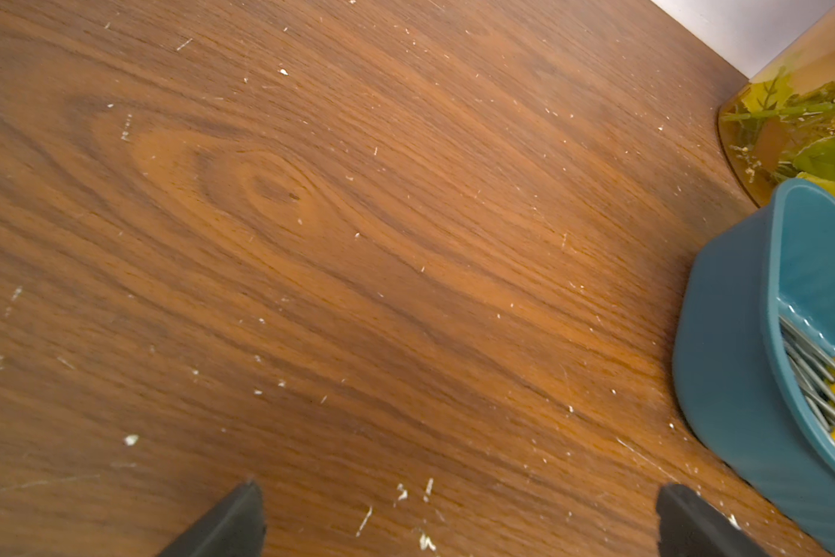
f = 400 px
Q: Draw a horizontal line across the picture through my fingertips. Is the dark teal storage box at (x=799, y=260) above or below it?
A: The dark teal storage box at (x=799, y=260) appears above the fingertips in the picture.
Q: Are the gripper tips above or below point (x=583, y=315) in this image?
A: The gripper tips appear below point (x=583, y=315) in the image.
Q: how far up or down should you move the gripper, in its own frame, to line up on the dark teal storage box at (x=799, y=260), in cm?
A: You'd move 3.0 cm down.
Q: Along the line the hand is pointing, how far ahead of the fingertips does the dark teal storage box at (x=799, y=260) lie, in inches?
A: About 6.8 in, forward only.
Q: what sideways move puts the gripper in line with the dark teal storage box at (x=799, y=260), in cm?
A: 22.6 cm right, roughly.
